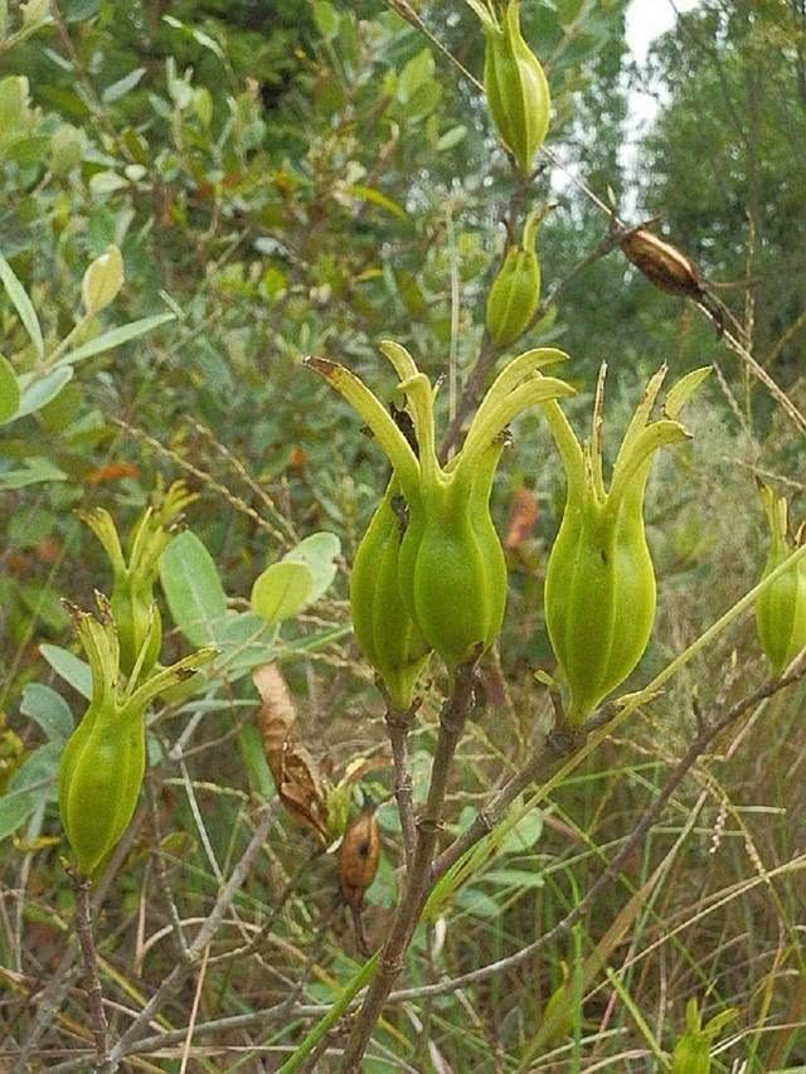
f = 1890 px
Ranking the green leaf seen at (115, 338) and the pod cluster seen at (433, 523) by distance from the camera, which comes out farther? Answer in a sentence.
The green leaf is the more distant one.

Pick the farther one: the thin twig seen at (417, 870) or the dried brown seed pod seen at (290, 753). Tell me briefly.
Farther: the dried brown seed pod

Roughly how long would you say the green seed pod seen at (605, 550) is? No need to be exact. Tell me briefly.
Somewhere around 41 mm.

